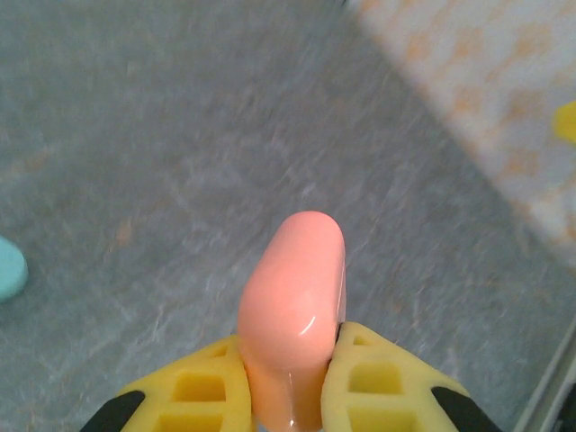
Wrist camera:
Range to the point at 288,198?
40cm

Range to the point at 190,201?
35cm

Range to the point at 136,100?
38cm

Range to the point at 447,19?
61cm

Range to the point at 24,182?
29cm

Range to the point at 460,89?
63cm

